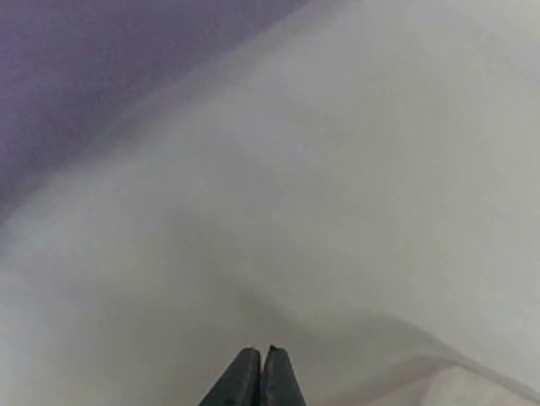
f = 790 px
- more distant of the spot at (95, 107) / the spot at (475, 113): spot at (475, 113)
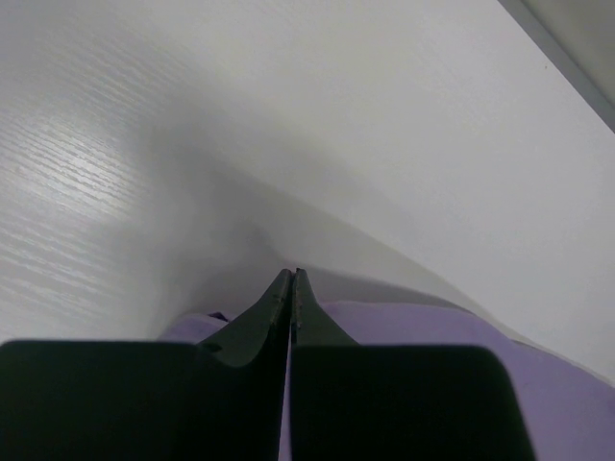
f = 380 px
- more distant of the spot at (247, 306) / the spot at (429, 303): spot at (429, 303)
